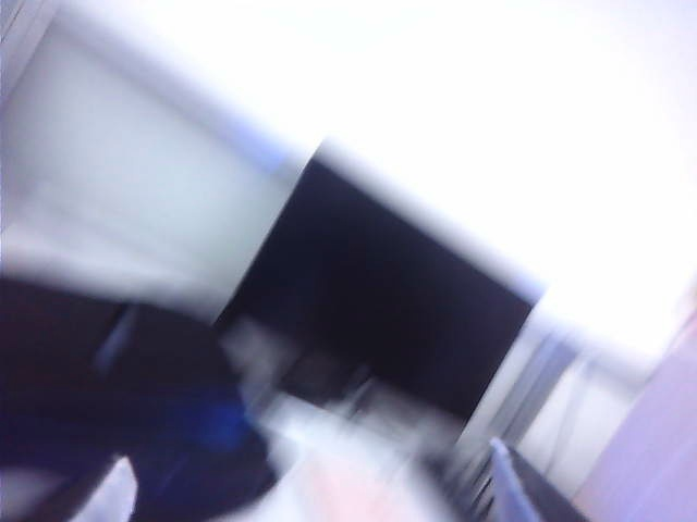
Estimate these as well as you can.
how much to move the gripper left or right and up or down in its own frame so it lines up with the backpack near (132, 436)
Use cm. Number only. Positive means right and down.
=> -19.0, 26.4
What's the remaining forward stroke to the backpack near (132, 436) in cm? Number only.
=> 23.9
